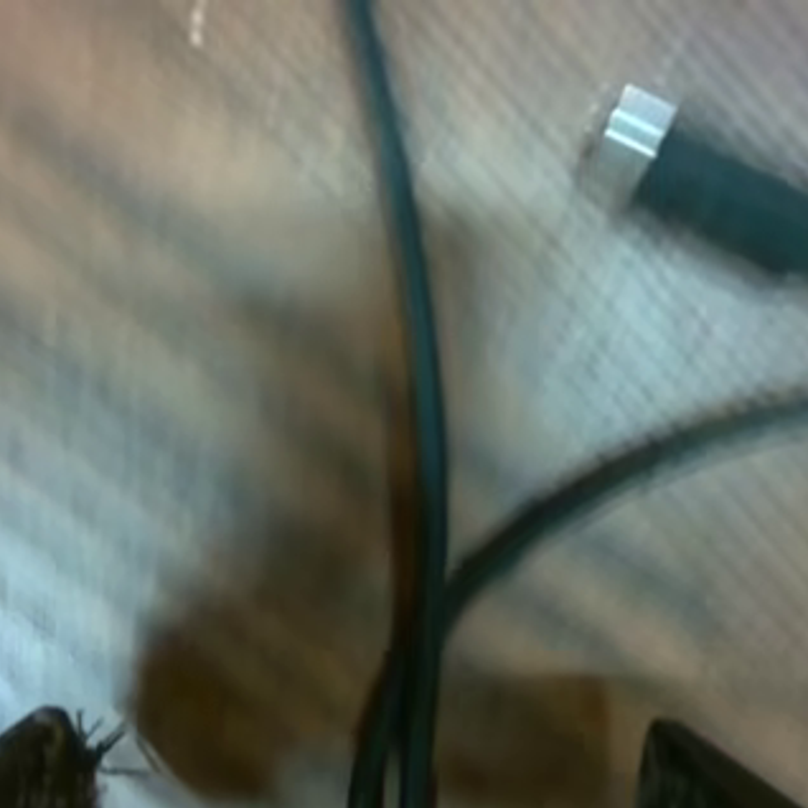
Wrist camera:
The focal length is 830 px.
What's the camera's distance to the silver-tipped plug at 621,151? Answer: 3.9 in
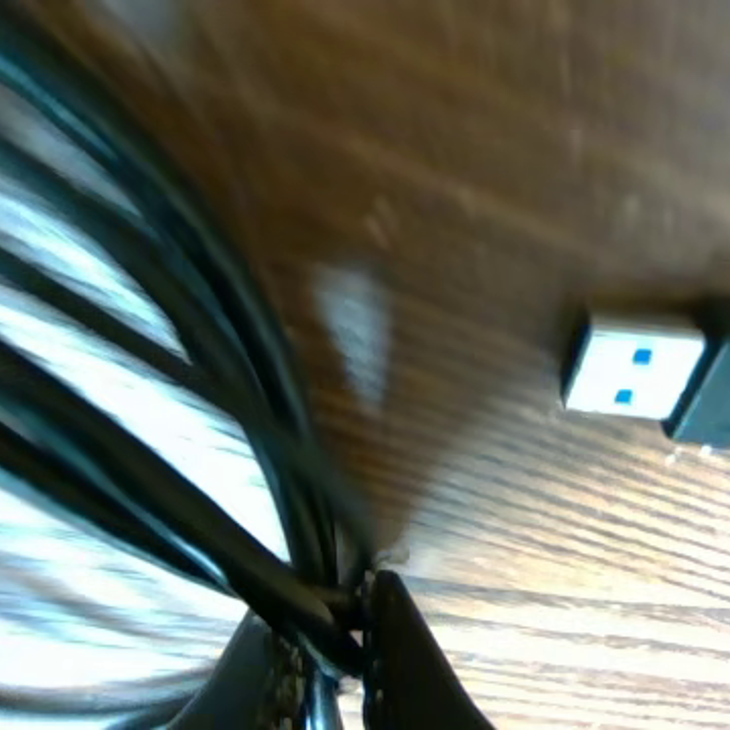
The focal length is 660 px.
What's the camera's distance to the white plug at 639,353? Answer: 2.8 in
